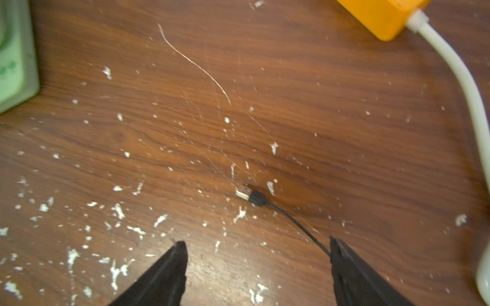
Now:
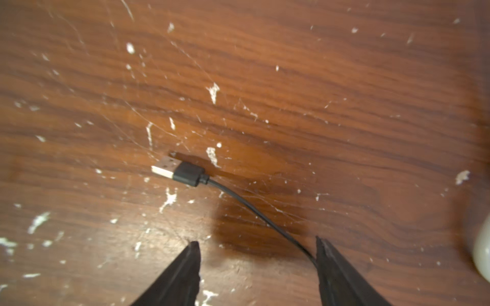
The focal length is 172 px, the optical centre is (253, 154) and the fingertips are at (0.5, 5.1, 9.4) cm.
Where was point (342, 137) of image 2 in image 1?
[361, 182]
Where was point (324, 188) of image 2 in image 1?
[348, 217]
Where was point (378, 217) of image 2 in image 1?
[392, 244]
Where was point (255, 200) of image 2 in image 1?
[298, 220]
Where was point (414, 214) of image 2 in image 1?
[422, 245]
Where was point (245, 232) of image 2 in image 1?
[290, 243]
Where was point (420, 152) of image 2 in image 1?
[423, 197]
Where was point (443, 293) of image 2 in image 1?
out of view
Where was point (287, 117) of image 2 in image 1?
[322, 166]
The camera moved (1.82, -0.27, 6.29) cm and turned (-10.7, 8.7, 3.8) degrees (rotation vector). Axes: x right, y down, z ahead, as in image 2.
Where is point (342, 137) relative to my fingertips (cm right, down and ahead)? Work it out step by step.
Match in image 1: (361, 182)
Lens distortion: small
Corrected for the turn = (361, 182) rotated by (10.7, -8.7, -3.8) degrees = (327, 143)
Disparity in x = 327 − 342 = -15 px
Pixels from centre = 327 − 253 = 74 px
Depth = (focal length × move right − pixels from centre × move ahead) / disparity = (172 × 1.82 − 74 × 6.29) / (-15) = (313.04 − 465.46) / (-15) = -152.42 / (-15) = 10.2 cm
Right of the camera = (x − centre x) × depth / focal length = (342 − 253) × 10.2 / 172 = 5.3 cm
Down from the camera = (y − centre y) × depth / focal length = (137 − 154) × 10.2 / 172 = -1.0 cm
From the fingertips = (right, down, depth) − fingertips = (5.3, -1.0, 10.2) − (0.5, 5.1, 9.4) = (4.8, -6.1, 0.8) cm
Between the fingers? no
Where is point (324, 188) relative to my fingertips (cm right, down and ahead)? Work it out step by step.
Match in image 1: (348, 217)
Lens distortion: small, but non-square pixels can throw off triangulation
Depth ≈ 10.8 cm
Right of the camera = (x − centre x) × depth / focal length = (324 − 253) × 10.8 / 172 = 4.5 cm
Down from the camera = (y − centre y) × depth / focal length = (188 − 154) × 10.8 / 172 = 2.1 cm
From the fingertips = (right, down, depth) − fingertips = (4.5, 2.1, 10.8) − (0.5, 5.1, 9.4) = (4.0, -3.0, 1.4) cm
Between the fingers? no
